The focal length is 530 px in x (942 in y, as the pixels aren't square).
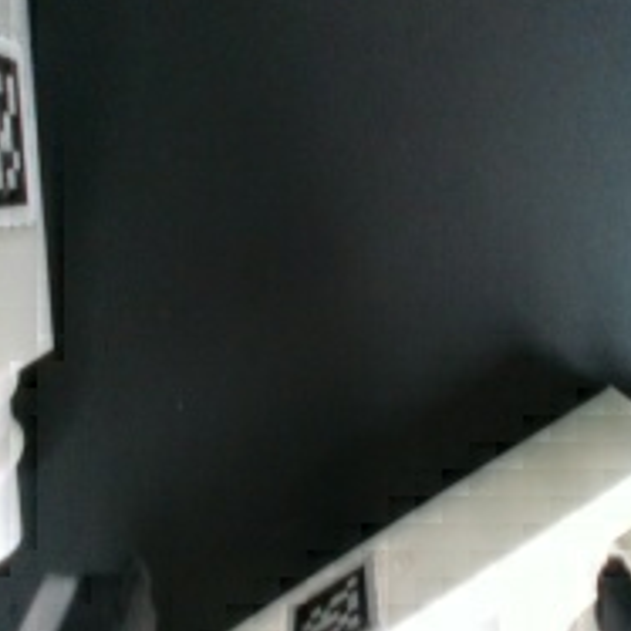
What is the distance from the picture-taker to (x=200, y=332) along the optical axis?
0.14 m

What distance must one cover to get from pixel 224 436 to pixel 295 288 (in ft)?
0.10

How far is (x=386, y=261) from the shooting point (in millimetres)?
142

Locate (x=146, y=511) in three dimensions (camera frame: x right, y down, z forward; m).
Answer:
(-0.047, 0.031, 0.150)

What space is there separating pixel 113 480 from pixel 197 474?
0.91 inches

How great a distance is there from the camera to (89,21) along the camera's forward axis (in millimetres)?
140

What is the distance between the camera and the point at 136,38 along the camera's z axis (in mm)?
140

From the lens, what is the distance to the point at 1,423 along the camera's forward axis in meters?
0.13

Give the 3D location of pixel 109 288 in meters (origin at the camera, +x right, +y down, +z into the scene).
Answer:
(-0.055, -0.004, 0.145)

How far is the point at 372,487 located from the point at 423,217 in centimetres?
4.4

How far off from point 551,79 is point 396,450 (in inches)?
2.70

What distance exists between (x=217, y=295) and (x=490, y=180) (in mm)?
75

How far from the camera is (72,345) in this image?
147 mm

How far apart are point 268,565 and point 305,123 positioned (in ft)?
0.23

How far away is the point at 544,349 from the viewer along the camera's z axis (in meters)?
0.14

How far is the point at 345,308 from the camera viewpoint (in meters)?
0.14

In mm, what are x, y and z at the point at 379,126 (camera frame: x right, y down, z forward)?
(17, -28, 140)

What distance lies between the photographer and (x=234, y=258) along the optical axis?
144 mm
